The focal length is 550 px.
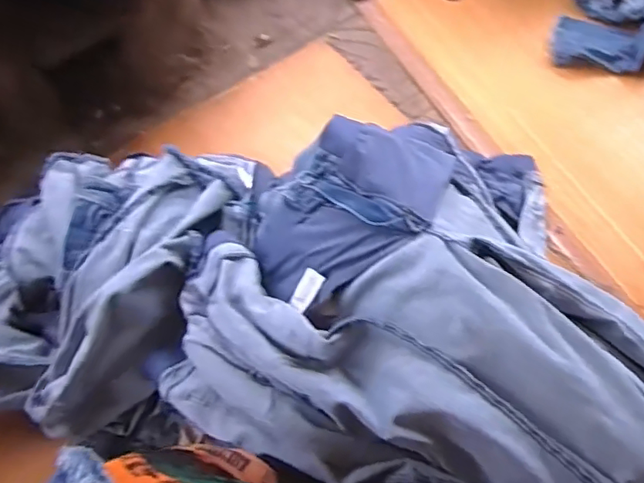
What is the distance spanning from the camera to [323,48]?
4.420 feet

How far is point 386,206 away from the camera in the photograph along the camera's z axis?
2.356 feet

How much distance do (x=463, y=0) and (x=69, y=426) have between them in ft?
4.16

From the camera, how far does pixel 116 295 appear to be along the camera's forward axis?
76.8 centimetres

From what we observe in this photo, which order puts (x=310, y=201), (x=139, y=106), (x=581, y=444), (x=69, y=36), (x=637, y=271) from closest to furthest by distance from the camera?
(x=581, y=444) → (x=310, y=201) → (x=637, y=271) → (x=69, y=36) → (x=139, y=106)

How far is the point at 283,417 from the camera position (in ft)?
2.23

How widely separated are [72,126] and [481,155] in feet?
2.93

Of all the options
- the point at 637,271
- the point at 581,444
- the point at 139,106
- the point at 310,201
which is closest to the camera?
the point at 581,444

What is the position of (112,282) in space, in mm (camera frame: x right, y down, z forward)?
(-283, 55, 780)

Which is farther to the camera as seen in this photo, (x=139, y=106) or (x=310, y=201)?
(x=139, y=106)

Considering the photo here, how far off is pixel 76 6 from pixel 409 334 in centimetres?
90.2

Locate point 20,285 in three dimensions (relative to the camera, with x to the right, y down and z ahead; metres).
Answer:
(-0.478, 0.069, 0.922)

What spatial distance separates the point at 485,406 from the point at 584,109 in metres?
0.84

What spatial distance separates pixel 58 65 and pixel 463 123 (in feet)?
2.80

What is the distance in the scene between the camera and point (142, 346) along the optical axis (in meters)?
0.80

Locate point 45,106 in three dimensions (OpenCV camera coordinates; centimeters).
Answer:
(-56.8, -28.2, 118.8)

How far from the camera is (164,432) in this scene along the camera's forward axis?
951mm

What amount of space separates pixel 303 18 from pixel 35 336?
96.2cm

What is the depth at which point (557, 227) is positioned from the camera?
1057 mm

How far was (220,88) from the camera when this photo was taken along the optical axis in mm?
1292

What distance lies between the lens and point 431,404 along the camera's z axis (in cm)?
61.0

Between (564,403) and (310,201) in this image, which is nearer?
(564,403)

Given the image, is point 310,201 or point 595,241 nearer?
point 310,201
